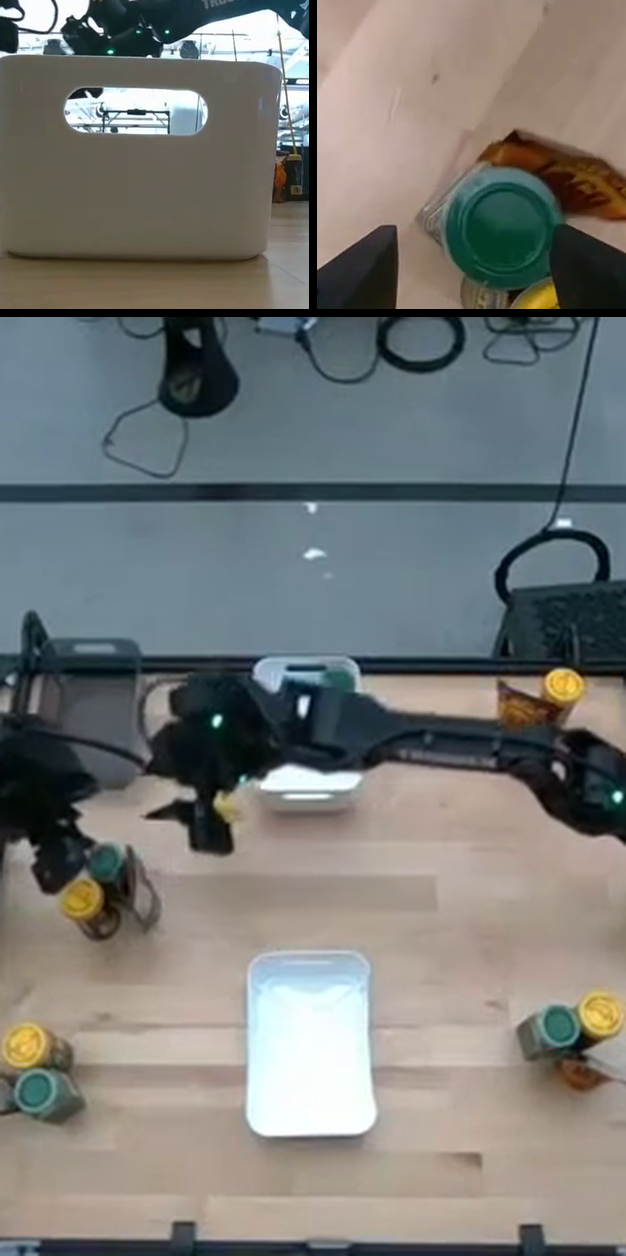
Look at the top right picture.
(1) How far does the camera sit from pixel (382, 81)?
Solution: 0.26 m
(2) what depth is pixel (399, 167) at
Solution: 0.26 m
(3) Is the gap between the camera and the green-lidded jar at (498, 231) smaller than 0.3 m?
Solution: Yep
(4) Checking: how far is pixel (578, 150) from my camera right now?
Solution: 0.28 m
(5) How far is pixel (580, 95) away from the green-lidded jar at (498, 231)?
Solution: 0.16 m
